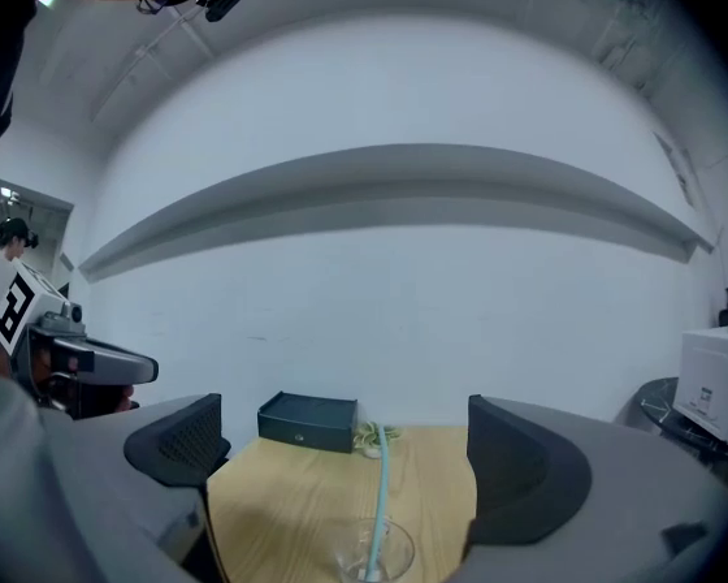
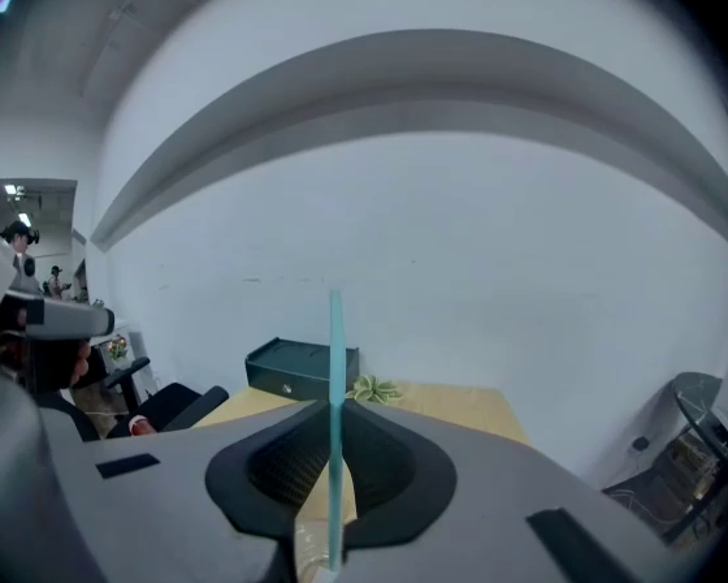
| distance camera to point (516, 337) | 15.3 in |
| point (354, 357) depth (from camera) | 17.2 in |
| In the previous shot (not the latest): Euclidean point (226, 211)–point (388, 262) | 25.5 in |
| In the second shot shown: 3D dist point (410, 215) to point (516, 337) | 14.4 in |
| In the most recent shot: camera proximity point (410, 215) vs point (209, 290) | point (410, 215) |
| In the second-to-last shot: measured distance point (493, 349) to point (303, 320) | 22.1 in |
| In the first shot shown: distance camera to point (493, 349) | 19.6 in |
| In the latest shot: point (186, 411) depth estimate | 14.2 in |
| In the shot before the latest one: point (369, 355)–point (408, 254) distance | 12.1 in |
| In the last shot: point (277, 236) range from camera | 19.4 in |
